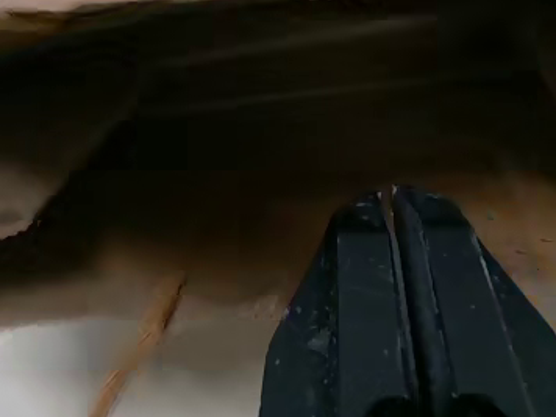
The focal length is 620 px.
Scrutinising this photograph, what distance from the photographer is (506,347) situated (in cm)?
6.3

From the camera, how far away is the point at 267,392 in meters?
0.063

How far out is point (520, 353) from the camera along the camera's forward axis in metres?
0.062

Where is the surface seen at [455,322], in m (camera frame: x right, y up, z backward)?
(0.019, -0.012, -0.065)

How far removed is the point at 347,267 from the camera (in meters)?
0.072

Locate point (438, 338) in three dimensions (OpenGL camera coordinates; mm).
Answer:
(17, -14, -65)

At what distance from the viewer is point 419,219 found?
0.081 m

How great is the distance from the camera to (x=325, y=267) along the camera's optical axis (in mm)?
76

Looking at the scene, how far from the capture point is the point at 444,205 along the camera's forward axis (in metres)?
0.083

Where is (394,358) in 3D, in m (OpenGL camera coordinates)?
(0.012, -0.015, -0.062)

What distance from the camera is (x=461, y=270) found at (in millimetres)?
70

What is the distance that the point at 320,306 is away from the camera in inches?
2.76
